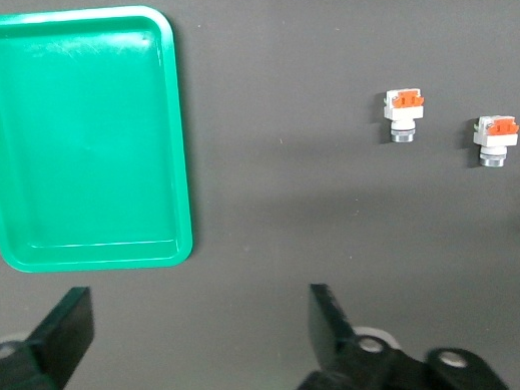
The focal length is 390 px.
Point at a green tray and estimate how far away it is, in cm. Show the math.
Pixel: (70, 91)
Edge pixels: (59, 12), (84, 268)
Size in the image = √((84 − 59)² + (268 − 12)²) = 257 px
Real size ≈ 33.2 cm
Depth = focal length × real size ÷ size in the image = 390 × 33.2 ÷ 257 = 50.4 cm
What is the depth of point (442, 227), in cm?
53.7
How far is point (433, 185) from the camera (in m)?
0.521
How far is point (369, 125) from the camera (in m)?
0.501
